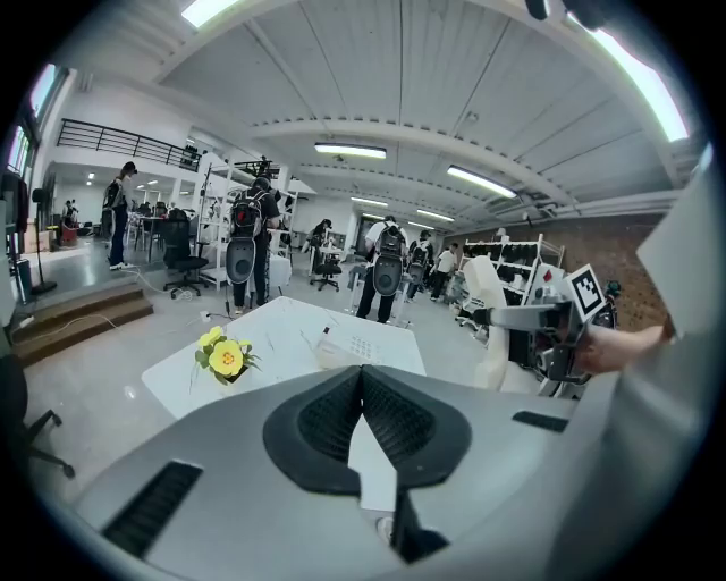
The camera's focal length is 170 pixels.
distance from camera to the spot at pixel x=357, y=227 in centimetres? Somewhere near 494 cm.
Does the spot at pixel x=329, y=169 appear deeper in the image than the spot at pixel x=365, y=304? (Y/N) Y
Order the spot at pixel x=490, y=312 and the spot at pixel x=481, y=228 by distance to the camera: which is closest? The nearer one is the spot at pixel x=490, y=312.
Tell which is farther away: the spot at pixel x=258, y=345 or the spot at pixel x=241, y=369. The spot at pixel x=258, y=345 lies farther out.
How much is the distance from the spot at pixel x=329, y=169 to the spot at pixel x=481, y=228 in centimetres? Estimated: 462 cm.
